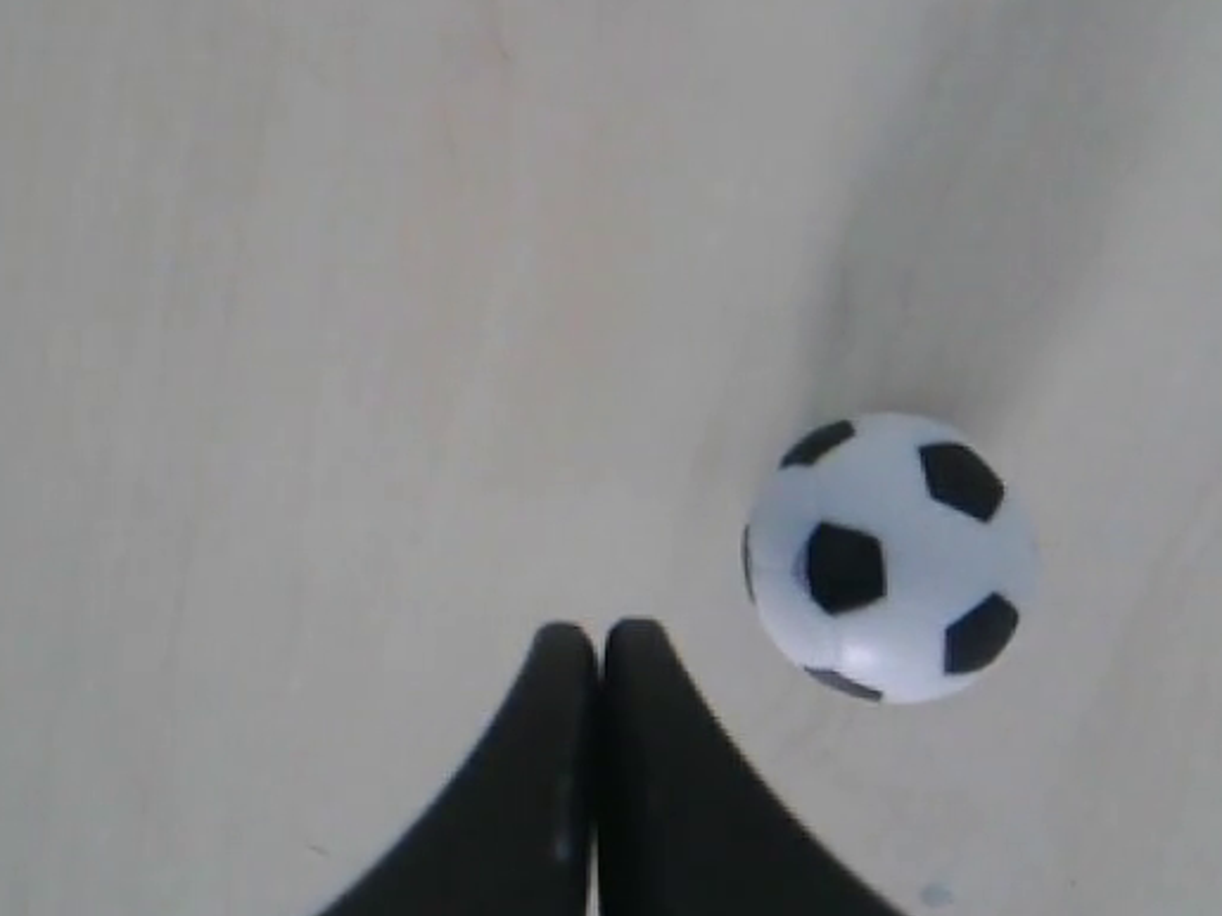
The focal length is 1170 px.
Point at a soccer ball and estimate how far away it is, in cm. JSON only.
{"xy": [888, 544], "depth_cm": 12.7}
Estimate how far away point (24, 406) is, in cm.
16.2
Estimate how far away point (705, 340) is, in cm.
15.6
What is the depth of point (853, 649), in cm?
12.9
